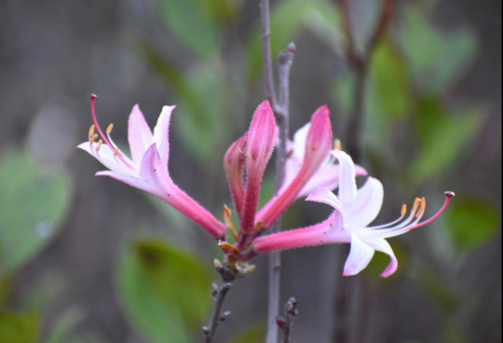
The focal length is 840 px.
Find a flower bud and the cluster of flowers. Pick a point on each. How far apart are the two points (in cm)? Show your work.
Flower bud: pixel (257, 160), depth ≈ 18.5 cm
Cluster of flowers: pixel (249, 165), depth ≈ 18.6 cm
Difference across the image ≈ 0.2 cm
Depth difference = 18.6 - 18.5 = 0.1 cm
Distance = sqrt(difference across the image^2 + depth difference^2) = sqrt(0.2^2 + 0.1^2) = 0.2 cm
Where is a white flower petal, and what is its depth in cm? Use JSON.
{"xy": [130, 181], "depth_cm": 19.0}
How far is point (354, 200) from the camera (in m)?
0.18
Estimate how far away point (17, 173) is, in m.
0.26
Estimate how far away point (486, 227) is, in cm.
28.0
